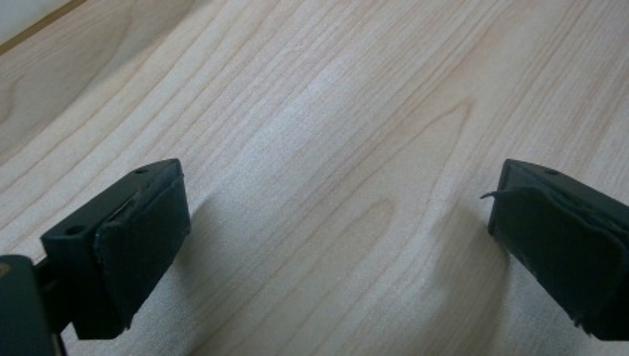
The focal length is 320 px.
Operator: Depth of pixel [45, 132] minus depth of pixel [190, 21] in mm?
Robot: -21 millimetres.
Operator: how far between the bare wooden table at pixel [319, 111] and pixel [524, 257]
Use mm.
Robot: 74 millimetres.
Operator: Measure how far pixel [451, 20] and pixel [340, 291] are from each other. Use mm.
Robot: 116 millimetres.
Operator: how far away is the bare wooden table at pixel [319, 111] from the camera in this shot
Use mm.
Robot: 113 millimetres.
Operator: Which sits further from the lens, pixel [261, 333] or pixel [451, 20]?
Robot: Pixel [451, 20].
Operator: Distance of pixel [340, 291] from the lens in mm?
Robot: 89 millimetres.
